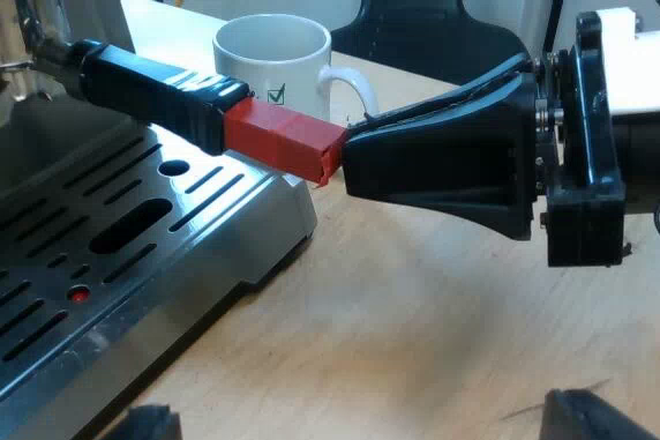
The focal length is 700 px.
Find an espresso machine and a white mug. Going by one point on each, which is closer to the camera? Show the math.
Espresso machine: at (107, 231), depth ≈ 38.2 cm
White mug: at (279, 52), depth ≈ 52.4 cm
Depths: 38.2 < 52.4
Closer: espresso machine
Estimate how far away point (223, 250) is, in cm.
38.4
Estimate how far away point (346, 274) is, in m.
0.447
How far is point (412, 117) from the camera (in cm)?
25.1
